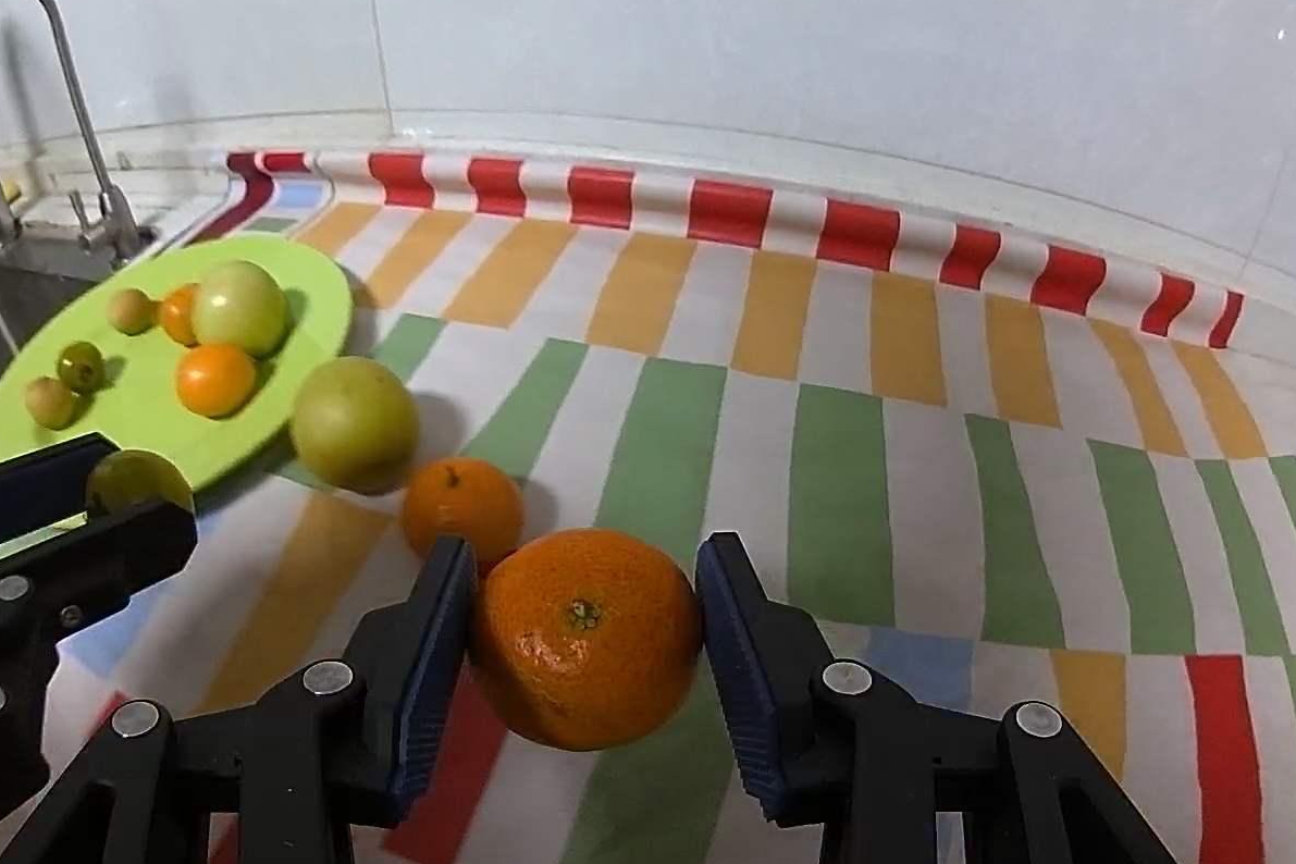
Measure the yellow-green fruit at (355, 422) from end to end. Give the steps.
True size ≈ 4.7 cm
Edge pixels: (341, 488), (370, 360)
Size in pixels = sqrt((370 - 341)^2 + (488 - 360)^2) = 131 px
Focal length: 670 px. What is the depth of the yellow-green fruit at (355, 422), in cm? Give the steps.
Distance = focal length * true size / size in pixels = 670 * 4.7 / 131 = 24.0 cm
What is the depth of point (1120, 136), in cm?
27.2
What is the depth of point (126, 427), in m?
0.269
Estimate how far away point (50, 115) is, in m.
0.503
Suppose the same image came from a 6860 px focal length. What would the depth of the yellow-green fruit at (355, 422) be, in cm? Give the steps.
Distance = focal length * true size / size in pixels = 6860 * 4.7 / 131 = 246.1 cm
